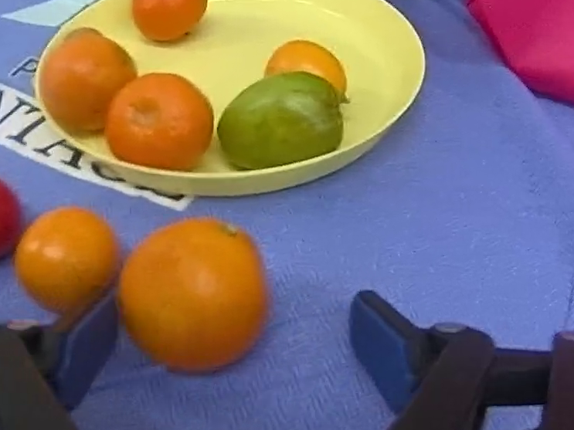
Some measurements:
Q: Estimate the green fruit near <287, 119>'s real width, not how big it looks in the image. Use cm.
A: around 3.3 cm
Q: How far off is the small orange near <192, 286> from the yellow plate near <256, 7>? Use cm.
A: around 22.4 cm
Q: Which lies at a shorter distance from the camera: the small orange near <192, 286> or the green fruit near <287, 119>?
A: the small orange
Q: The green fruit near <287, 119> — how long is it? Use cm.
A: around 4.6 cm
